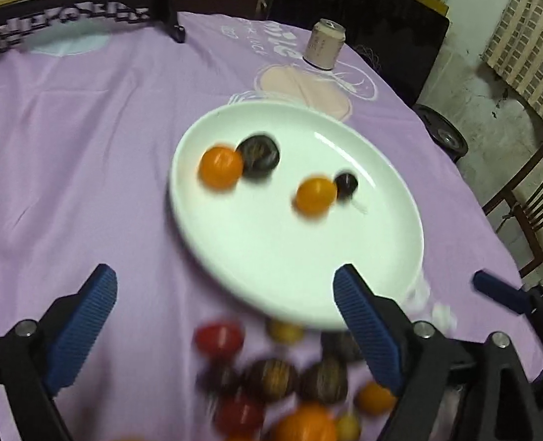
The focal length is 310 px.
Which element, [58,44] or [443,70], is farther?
[443,70]

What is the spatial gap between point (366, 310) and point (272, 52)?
541 millimetres

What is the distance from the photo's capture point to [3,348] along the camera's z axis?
0.170ft

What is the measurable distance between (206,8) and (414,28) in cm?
99.1

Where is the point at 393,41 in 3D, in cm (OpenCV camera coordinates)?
(61.6, -81.4, 118.4)

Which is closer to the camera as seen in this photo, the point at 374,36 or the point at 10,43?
the point at 10,43

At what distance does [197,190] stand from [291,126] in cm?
15.1

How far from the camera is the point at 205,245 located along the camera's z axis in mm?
213

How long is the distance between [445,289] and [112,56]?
546 mm

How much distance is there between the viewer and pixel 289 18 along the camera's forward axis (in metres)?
1.013

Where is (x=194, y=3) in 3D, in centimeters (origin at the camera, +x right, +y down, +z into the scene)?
(-26.7, -82.2, 91.7)

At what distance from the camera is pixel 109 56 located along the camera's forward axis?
360mm

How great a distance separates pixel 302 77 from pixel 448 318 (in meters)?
0.420

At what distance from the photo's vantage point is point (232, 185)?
10.99 inches

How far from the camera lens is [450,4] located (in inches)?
45.83

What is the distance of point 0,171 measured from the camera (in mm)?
198

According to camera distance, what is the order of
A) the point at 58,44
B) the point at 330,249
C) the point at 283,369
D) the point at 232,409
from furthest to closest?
the point at 58,44 → the point at 330,249 → the point at 283,369 → the point at 232,409

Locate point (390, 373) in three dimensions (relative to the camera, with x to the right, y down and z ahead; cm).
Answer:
(3.4, 4.3, 7.2)

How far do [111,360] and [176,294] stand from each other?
0.228 feet

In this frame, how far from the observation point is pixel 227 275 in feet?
0.648

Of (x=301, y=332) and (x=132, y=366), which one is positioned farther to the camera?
(x=301, y=332)

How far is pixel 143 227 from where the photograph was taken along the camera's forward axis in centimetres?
22.9

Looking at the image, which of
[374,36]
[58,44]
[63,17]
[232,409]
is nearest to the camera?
[232,409]
